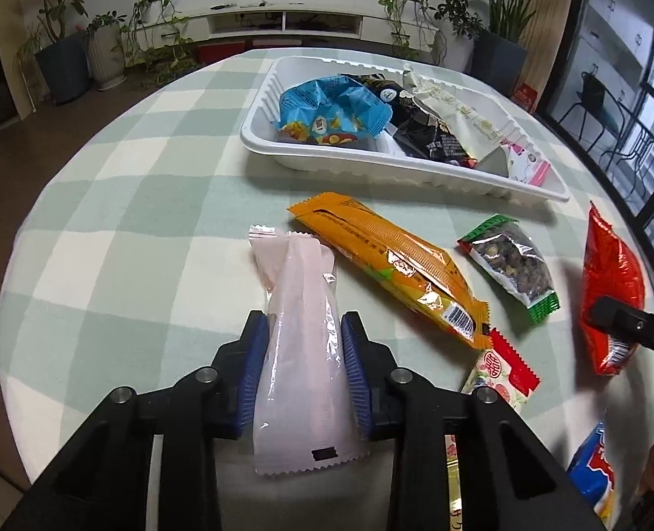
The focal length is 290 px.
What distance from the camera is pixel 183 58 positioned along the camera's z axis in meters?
1.304

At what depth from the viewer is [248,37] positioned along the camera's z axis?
143.9 centimetres

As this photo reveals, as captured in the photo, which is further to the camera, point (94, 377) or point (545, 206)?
point (545, 206)

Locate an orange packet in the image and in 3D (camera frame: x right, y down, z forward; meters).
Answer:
(386, 261), at (0.027, -0.001, 0.131)

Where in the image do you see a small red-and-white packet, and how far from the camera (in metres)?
[501, 376], 0.110 metres

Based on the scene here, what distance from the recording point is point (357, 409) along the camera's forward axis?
81 millimetres

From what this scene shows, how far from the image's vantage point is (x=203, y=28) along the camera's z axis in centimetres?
121.6

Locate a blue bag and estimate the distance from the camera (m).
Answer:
[330,110], 0.168 m

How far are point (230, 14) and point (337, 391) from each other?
2.024m

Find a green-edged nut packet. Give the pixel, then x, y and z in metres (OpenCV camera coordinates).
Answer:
(510, 266), at (0.107, 0.002, 0.144)

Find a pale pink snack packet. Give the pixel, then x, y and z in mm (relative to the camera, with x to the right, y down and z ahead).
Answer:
(301, 322), at (-10, 23, 113)

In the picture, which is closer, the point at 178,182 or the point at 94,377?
the point at 94,377

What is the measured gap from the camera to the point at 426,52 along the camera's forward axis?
150.4 cm

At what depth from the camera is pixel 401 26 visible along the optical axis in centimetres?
132.9

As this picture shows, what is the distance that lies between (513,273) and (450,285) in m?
0.054

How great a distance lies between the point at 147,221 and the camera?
150 mm

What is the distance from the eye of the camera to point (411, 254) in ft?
0.430

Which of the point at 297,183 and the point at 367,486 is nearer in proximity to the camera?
the point at 367,486

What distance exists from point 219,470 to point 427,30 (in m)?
2.186

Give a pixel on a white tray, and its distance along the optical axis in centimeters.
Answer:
(261,145), 15.1 centimeters

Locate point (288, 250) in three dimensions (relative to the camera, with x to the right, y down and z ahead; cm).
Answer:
(-1.8, -0.7, 13.4)

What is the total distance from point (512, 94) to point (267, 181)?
242.2 centimetres

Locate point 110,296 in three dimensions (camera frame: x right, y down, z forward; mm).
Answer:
(-114, 18, 121)
